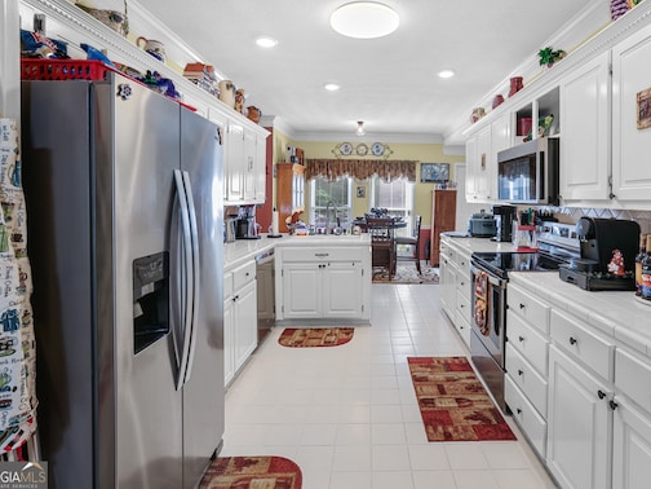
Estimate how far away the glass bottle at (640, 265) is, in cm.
172.9
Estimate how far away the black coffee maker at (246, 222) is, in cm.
415.8
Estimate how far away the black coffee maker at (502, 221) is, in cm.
389.6
